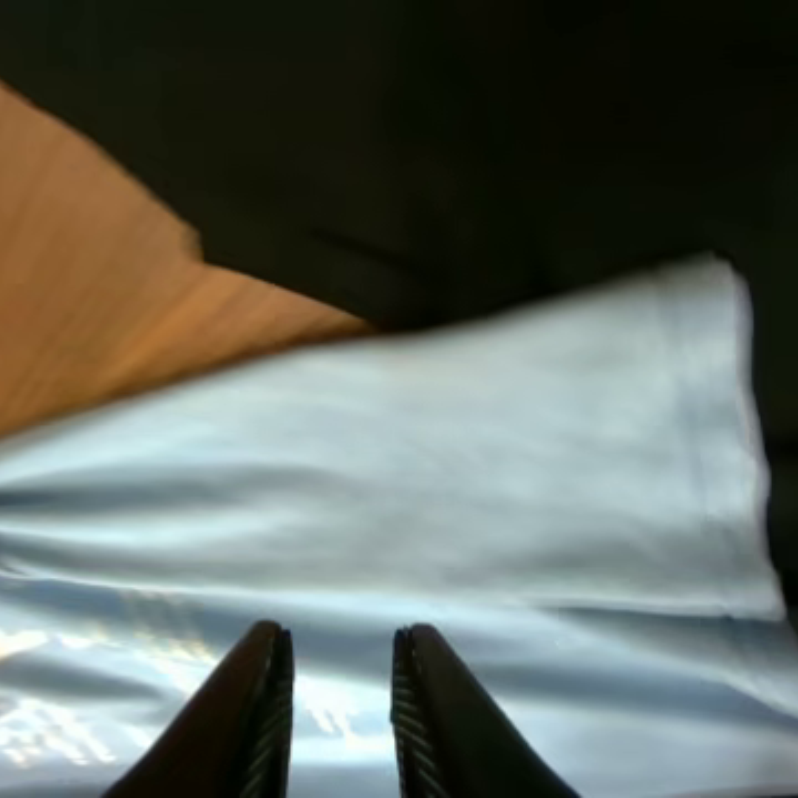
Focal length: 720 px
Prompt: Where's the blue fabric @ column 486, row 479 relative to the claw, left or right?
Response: right

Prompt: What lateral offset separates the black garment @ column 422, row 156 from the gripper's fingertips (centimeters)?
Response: 2.1 to the right

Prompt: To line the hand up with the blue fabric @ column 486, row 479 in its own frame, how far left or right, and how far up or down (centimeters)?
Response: 4.8 to the right; 5.4 down

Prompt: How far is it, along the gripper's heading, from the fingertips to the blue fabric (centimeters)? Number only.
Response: 13.6

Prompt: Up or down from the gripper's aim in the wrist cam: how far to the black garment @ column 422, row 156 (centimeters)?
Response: 5.0 up

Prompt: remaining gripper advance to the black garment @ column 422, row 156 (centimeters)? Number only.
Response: 13.0

